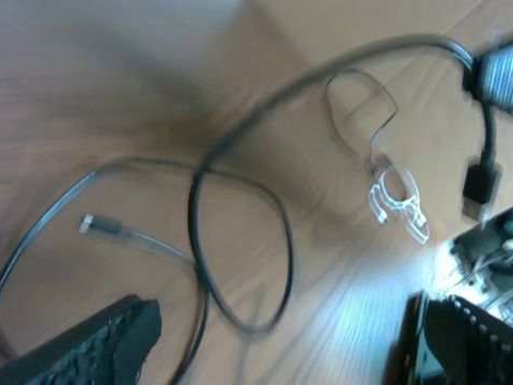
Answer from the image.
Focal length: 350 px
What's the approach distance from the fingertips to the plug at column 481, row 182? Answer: Roughly 7.5 centimetres.
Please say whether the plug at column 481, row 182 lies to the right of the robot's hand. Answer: yes
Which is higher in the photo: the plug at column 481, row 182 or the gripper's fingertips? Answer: The plug at column 481, row 182.
